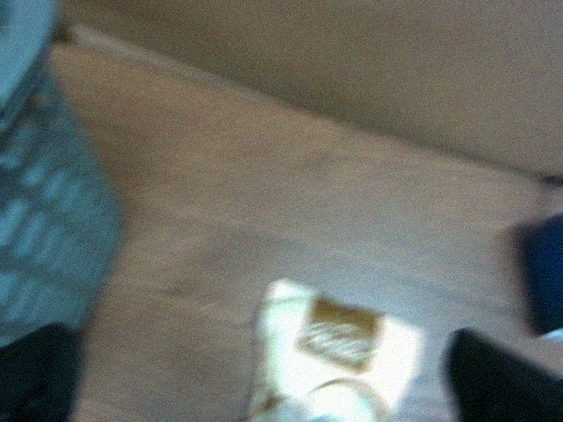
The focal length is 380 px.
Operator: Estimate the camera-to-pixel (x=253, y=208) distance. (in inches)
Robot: 17.0
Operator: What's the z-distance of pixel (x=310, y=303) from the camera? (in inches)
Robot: 15.0
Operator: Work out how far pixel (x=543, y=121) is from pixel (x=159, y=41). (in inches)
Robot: 18.1
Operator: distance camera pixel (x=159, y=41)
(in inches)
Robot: 19.8
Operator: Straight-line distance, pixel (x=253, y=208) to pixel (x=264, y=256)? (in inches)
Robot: 2.2
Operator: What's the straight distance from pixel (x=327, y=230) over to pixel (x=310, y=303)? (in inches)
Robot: 3.4
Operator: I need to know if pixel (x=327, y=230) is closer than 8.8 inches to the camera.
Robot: Nope.
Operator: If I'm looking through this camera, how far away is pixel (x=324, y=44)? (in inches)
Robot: 16.1
